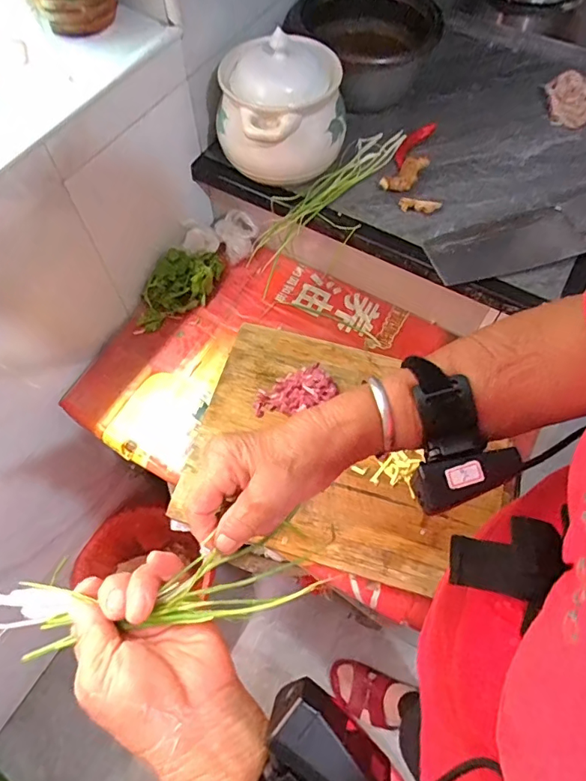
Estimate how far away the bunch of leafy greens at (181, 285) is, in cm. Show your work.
Edge pixels: (137, 331), (219, 252)
Actual span ≈ 17.3 cm
Span in pixels = √((219 − 137)² + (331 − 252)²) = 114 px
Focal length ≈ 490 px
Depth = focal length × actual span ÷ span in pixels = 490 × 17.3 ÷ 114 = 74.4 cm
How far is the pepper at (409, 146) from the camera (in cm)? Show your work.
Edge pixels: (435, 123), (395, 165)
Actual span ≈ 8.5 cm
Span in pixels = √((435 − 395)² + (165 − 123)²) = 58 px
Depth = focal length × actual span ÷ span in pixels = 490 × 8.5 ÷ 58 = 71.8 cm
